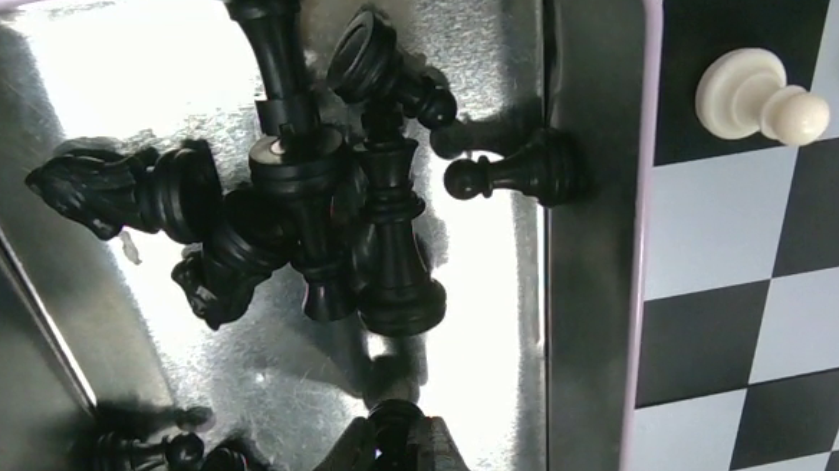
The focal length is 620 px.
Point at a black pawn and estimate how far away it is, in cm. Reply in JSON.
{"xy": [369, 75], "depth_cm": 10.4}
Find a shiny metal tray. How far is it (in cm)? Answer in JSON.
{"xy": [9, 326], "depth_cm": 12.4}
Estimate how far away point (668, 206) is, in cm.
12.6
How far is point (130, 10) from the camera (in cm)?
10.5
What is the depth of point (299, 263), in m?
0.125
